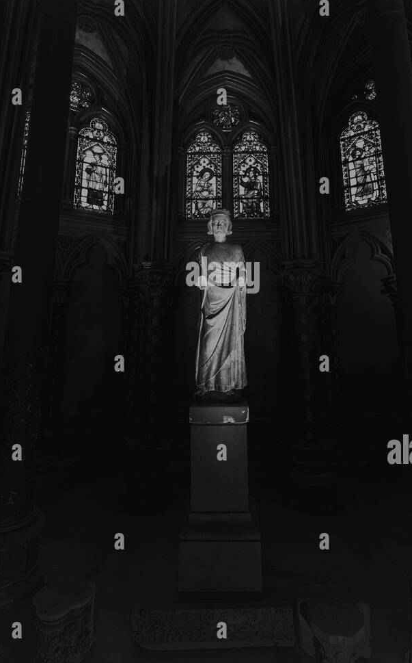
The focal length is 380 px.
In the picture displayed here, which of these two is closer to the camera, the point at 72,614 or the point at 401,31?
the point at 72,614

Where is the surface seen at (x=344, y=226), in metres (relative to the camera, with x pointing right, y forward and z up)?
(3.84, 10.06, 2.94)

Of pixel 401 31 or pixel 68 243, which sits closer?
pixel 401 31

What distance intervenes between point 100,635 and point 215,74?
12709mm

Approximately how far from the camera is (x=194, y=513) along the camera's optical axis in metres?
4.23

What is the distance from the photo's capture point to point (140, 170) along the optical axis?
31.7 feet

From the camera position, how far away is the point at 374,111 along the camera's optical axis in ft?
32.8

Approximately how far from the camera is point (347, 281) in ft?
33.3

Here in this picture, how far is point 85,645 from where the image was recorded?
352cm

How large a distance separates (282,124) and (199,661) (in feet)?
33.0

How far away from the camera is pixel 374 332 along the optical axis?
975 centimetres

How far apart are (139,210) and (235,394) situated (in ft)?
22.5

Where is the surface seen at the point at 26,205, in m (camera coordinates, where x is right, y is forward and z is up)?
(-1.90, 4.02, 1.36)

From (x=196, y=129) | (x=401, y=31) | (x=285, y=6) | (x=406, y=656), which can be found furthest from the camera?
(x=196, y=129)

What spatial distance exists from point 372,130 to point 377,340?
591cm

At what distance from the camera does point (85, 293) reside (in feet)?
33.7

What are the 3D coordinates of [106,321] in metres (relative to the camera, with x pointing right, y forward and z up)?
(-2.68, 10.42, 0.35)

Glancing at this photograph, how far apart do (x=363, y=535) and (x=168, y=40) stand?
37.7 ft

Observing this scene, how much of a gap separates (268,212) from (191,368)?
5062 millimetres

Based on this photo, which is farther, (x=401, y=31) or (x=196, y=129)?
(x=196, y=129)

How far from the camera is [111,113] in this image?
416 inches

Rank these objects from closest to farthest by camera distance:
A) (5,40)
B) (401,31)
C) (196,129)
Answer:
(401,31), (5,40), (196,129)

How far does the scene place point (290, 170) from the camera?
9.04 meters
